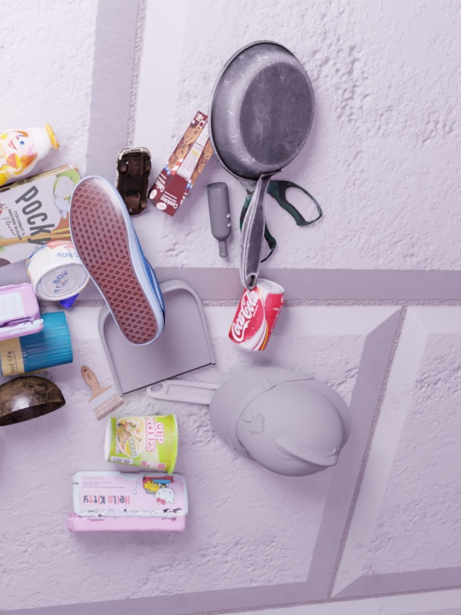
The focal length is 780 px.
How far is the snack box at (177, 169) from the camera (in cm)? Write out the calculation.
Edges: (208, 117), (154, 206)
Real size ~ 14.6 cm
Apparent size = sqrt((208 - 154)**2 + (206 - 117)**2) = 104 px
Distance = focal length * real size / apparent size = 780 * 14.6 / 104 = 109.5 cm
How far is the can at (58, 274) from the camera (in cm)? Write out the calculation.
Edges: (43, 245), (68, 298)
Real size ~ 8.3 cm
Apparent size = sqrt((68 - 43)**2 + (298 - 245)**2) = 59 px
Distance = focal length * real size / apparent size = 780 * 8.3 / 59 = 109.7 cm
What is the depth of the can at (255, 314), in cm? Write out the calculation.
Edges: (270, 280), (243, 349)
Real size ~ 11.5 cm
Apparent size = sqrt((270 - 243)**2 + (349 - 280)**2) = 74 px
Distance = focal length * real size / apparent size = 780 * 11.5 / 74 = 121.2 cm
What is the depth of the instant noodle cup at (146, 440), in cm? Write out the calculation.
Edges: (105, 443), (178, 443)
Real size ~ 11.8 cm
Apparent size = 178 - 105 = 73 px
Distance = focal length * real size / apparent size = 780 * 11.8 / 73 = 126.1 cm
